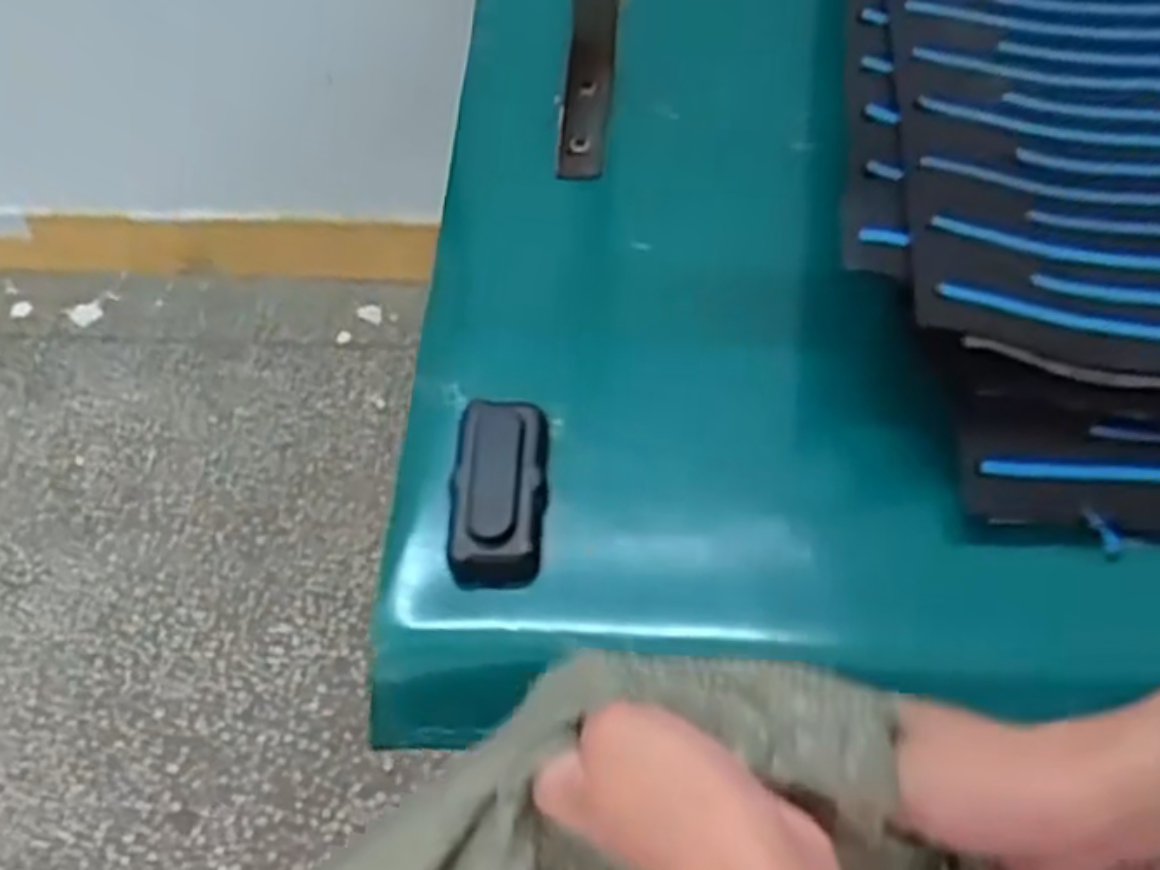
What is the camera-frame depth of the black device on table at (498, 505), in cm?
60.9
